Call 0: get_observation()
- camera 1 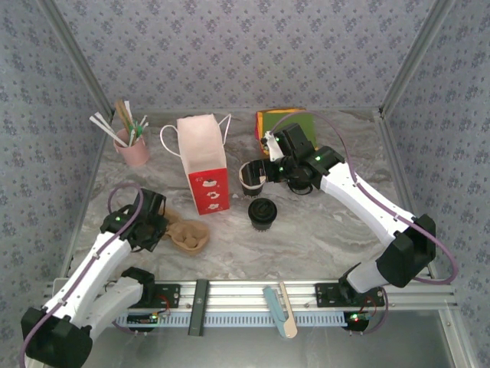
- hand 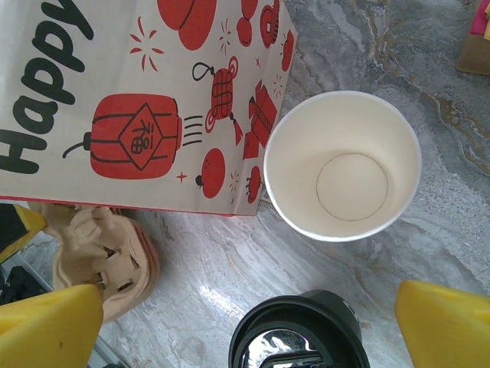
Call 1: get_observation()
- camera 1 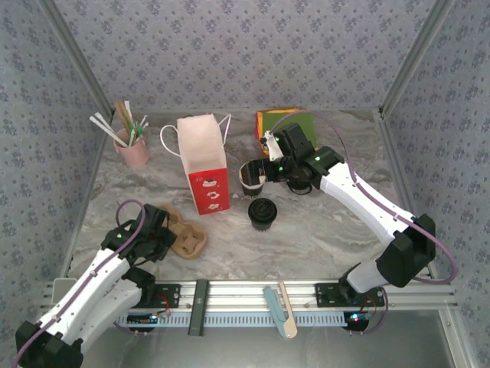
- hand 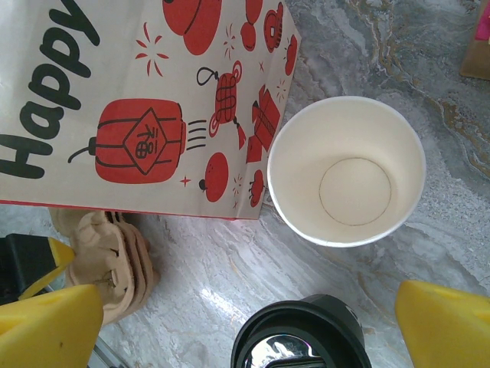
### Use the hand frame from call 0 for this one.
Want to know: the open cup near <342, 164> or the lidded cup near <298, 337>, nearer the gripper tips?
lidded cup

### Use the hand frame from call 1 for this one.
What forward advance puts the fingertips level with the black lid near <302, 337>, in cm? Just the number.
4.7

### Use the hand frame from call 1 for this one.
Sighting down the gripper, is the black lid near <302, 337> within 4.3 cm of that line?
no

